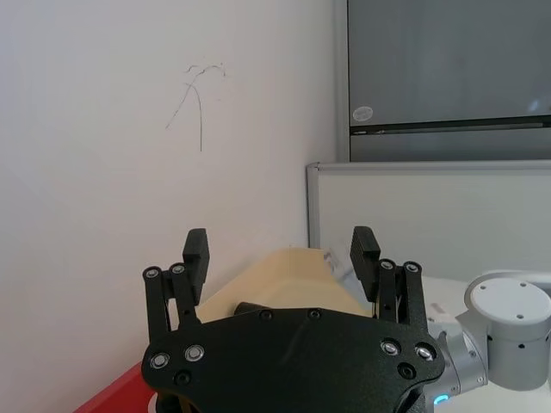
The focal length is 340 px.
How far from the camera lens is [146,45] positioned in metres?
0.466

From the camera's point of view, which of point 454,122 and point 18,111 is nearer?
point 18,111

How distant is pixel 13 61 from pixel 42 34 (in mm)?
45

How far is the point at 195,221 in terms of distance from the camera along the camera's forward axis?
1.895ft

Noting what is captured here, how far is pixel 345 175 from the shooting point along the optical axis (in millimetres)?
925

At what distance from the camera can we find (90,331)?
0.423 metres

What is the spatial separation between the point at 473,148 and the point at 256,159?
2.362 ft

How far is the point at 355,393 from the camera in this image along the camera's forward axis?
0.296ft

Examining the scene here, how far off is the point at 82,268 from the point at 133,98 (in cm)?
22.9

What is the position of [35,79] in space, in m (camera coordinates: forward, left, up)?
(0.349, 0.250, 0.136)

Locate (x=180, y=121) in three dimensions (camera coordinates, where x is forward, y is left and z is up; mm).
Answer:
(531, 150, 139)

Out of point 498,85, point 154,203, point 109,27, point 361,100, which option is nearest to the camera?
point 109,27

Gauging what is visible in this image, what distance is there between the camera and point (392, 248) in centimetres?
92.4

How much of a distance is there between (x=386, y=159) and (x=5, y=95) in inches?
41.12

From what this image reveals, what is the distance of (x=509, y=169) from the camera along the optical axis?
30.37 inches

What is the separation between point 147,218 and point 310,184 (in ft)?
1.845

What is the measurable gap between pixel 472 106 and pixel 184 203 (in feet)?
3.007

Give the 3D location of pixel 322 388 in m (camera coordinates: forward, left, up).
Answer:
(0.092, -0.013, -0.048)

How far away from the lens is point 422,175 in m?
0.847

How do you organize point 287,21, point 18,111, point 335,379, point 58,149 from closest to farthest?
point 335,379, point 18,111, point 58,149, point 287,21

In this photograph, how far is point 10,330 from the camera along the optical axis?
1.139 feet

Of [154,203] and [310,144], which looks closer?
[154,203]

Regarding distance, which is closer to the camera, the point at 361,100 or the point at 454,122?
the point at 454,122
